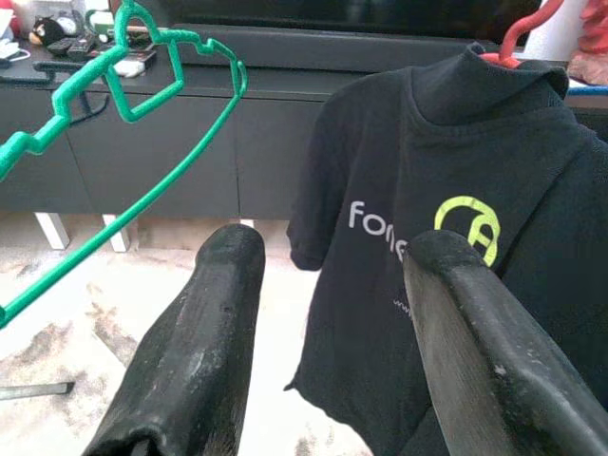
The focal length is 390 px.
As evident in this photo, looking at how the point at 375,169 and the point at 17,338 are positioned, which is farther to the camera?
the point at 17,338

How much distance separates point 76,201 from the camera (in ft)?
3.28

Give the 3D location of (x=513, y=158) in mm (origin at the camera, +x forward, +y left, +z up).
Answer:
(285, -151, 50)

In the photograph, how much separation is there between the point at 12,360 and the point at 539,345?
3.895 feet

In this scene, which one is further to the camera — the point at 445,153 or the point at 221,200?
the point at 221,200

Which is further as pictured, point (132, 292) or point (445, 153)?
point (132, 292)

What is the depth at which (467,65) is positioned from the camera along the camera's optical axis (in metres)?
0.27

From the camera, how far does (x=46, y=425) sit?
825 mm

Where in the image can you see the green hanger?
(143, 66)

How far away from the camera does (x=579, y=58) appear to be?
1.04 m

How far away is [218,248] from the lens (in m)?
0.09

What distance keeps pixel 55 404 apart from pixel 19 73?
0.74 m

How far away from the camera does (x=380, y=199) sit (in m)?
0.41

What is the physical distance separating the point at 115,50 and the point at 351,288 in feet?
1.26

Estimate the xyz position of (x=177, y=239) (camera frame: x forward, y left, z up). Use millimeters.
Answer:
(1280, 433, -45)

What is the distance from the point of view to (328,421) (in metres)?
0.85

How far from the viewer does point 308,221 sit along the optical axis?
495 millimetres

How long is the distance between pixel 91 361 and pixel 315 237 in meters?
0.76
